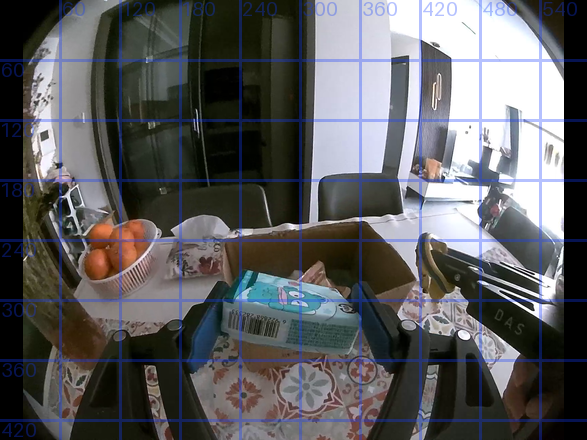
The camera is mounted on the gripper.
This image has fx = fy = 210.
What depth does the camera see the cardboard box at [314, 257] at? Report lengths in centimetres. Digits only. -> 35.5
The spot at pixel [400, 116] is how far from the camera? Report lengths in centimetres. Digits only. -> 237.5
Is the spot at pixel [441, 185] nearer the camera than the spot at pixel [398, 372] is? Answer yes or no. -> No
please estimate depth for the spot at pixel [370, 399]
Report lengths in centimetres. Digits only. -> 21.7
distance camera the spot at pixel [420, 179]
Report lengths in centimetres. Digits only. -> 225.3
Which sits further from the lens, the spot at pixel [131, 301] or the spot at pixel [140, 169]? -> spot at pixel [140, 169]
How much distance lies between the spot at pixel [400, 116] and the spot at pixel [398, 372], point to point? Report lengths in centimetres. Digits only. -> 326.3
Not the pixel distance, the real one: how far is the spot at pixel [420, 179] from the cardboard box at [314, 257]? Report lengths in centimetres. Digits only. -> 260.2
